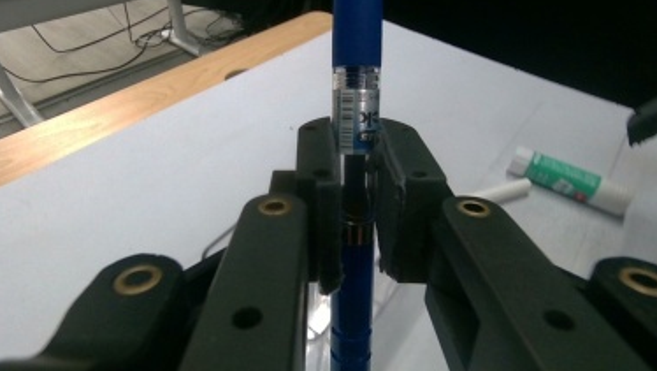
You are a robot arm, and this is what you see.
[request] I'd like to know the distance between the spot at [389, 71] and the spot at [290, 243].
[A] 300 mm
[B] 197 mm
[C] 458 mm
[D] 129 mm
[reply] [C]
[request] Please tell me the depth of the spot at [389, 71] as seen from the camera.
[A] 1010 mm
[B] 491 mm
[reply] [B]
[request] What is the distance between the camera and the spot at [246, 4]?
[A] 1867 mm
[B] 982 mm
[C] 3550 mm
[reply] [A]
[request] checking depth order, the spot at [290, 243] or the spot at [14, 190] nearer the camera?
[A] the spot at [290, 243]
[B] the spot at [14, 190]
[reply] [A]
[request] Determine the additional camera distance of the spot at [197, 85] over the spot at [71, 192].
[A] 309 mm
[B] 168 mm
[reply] [B]
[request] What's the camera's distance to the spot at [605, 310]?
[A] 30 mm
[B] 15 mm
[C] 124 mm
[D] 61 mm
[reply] [D]
